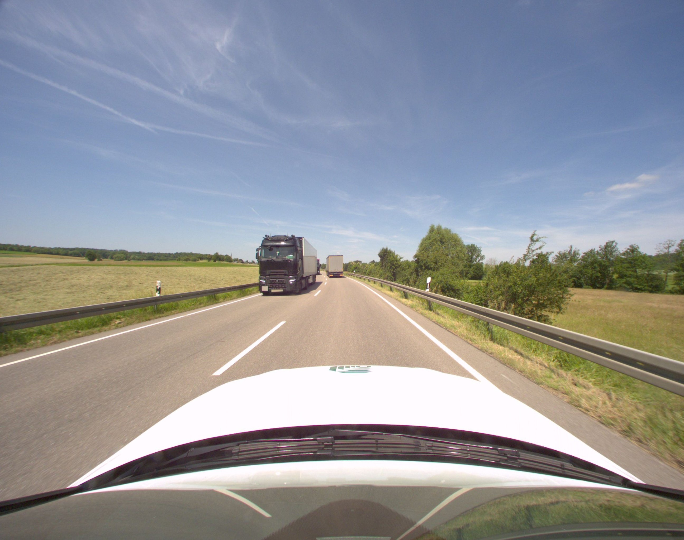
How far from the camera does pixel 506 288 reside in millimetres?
10826

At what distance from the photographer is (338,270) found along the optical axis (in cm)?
4430

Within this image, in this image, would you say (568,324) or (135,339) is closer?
(135,339)

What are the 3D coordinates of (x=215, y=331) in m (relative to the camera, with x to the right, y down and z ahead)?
(-3.38, 1.61, 6.57)

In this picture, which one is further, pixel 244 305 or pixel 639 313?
pixel 639 313

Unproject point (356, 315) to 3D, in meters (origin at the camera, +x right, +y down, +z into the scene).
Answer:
(0.34, 1.56, 8.69)

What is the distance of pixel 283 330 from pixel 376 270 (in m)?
42.1

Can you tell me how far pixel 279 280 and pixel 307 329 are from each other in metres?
10.9

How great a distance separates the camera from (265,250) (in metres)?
17.5

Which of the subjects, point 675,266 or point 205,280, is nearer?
point 205,280

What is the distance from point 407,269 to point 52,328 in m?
30.5

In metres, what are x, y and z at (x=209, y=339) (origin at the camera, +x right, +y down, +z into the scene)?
(-3.10, 1.59, 5.78)

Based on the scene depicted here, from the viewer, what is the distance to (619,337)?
14.2 meters

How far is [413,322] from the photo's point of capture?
23.8ft

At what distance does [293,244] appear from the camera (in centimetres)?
1710

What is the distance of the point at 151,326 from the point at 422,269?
24.1 meters

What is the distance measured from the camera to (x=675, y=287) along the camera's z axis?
73972 mm

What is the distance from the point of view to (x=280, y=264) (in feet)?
55.9

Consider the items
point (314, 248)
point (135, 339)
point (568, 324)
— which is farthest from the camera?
point (314, 248)

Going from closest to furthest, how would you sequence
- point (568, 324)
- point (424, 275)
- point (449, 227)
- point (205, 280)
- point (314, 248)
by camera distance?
1. point (568, 324)
2. point (424, 275)
3. point (314, 248)
4. point (205, 280)
5. point (449, 227)

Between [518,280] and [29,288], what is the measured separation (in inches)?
1958

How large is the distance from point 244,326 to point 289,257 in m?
10.0

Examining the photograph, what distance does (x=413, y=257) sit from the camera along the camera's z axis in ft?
94.2
